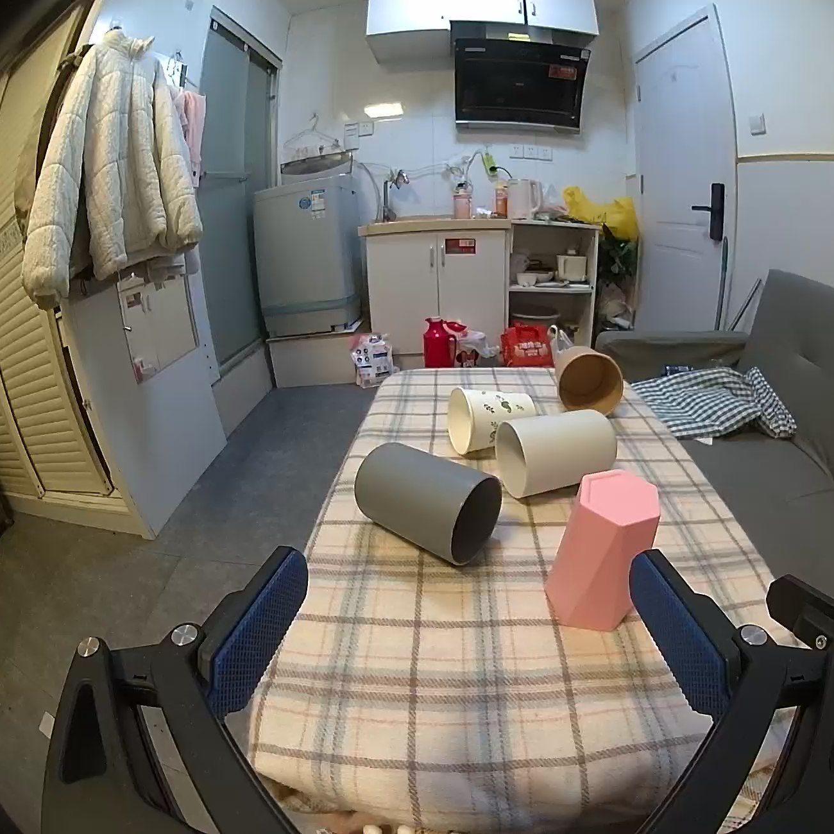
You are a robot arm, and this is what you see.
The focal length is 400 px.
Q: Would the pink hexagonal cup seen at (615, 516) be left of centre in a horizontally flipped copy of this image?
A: yes
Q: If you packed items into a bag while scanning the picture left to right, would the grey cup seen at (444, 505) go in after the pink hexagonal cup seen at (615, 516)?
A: no
